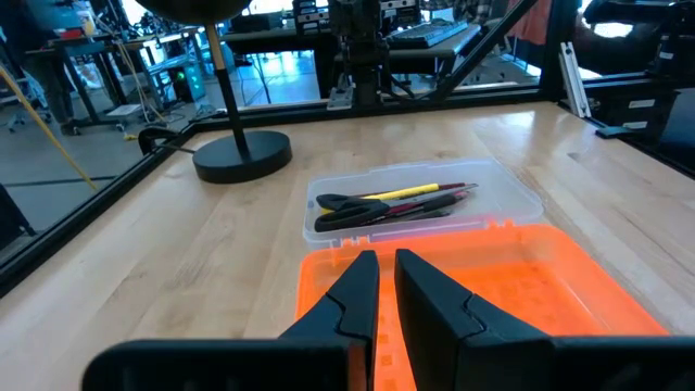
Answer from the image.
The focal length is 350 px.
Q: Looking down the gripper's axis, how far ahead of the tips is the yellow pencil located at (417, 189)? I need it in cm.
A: 28.5 cm
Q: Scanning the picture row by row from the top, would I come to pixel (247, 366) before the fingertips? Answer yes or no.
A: no
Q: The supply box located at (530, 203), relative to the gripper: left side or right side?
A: right
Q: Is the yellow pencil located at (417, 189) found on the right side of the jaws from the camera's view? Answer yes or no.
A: yes
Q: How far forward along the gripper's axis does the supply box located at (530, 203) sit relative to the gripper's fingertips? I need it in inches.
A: 10.4 in
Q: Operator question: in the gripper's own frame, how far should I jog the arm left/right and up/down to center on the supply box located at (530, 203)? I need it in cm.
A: right by 18.7 cm, down by 8.1 cm
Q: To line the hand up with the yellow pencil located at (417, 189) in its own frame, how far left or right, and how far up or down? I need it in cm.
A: right by 6.5 cm, down by 7.1 cm
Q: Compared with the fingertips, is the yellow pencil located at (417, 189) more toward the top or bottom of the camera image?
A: top
